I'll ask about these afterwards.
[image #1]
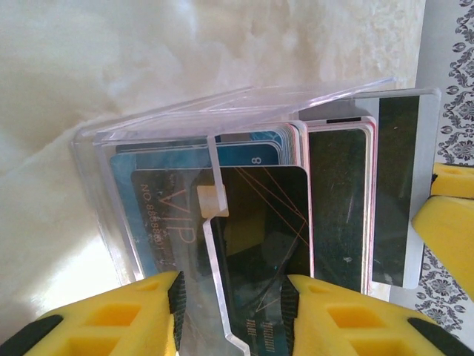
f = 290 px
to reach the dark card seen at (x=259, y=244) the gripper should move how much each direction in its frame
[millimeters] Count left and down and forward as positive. (-8, -15, 3)
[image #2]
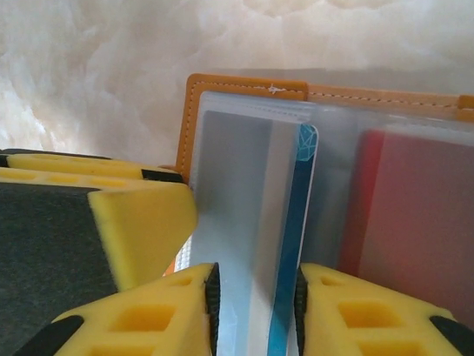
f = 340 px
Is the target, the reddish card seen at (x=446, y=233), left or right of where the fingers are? right
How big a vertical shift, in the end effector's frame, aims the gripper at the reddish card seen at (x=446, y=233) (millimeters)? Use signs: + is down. -21
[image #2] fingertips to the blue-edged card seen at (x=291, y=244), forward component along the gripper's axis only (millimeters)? 9
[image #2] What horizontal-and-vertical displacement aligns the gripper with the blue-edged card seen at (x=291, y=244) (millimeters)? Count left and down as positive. (-10, -5)
